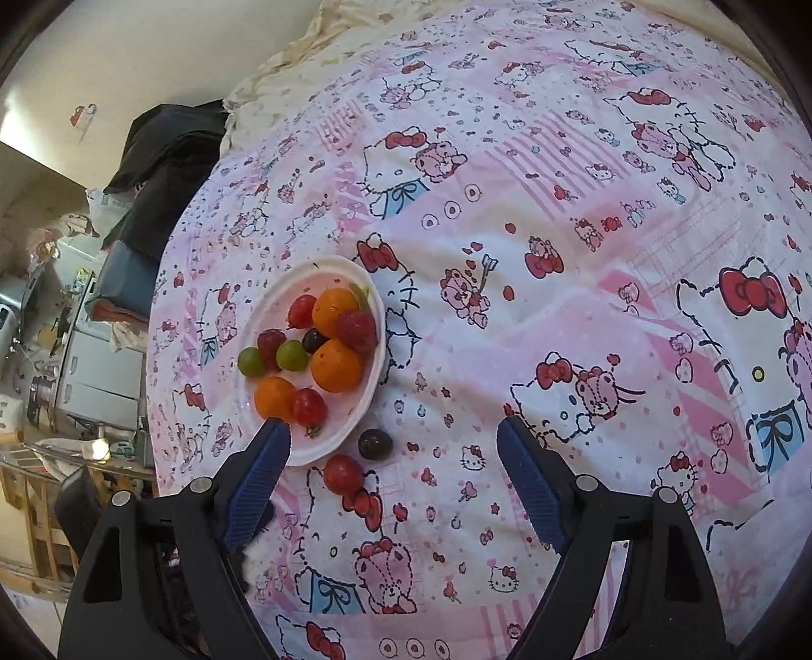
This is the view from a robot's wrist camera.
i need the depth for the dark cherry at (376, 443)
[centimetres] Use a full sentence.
Relative to the camera, the dark cherry at (376, 443) sits at a depth of 21.7 cm.
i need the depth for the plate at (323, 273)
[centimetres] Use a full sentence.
Relative to the camera, the plate at (323, 273) sits at a depth of 30.1 cm.
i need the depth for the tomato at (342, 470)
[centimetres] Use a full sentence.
Relative to the camera, the tomato at (342, 470) sits at a depth of 21.6 cm.
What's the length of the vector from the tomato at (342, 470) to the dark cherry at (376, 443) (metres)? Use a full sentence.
distance from the tomato at (342, 470) to the dark cherry at (376, 443) is roughly 0.034 m
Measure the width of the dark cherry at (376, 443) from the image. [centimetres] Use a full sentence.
Width-wise, the dark cherry at (376, 443) comes in at 2.6 cm.
